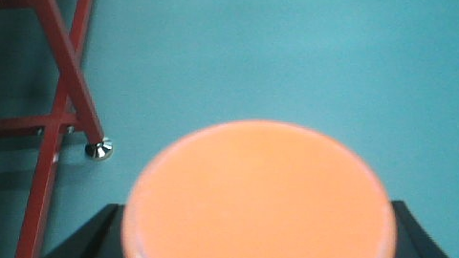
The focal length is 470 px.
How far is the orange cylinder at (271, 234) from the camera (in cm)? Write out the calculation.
Actual span: about 4.9 cm
Edge pixels: (121, 234), (396, 234)
Span in pixels = 396 - 121 = 275 px
Depth = focal length * actual span / span in pixels = 470 * 4.9 / 275 = 8.4 cm
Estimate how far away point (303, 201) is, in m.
0.090
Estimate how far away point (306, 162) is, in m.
0.096
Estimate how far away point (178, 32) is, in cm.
180.3
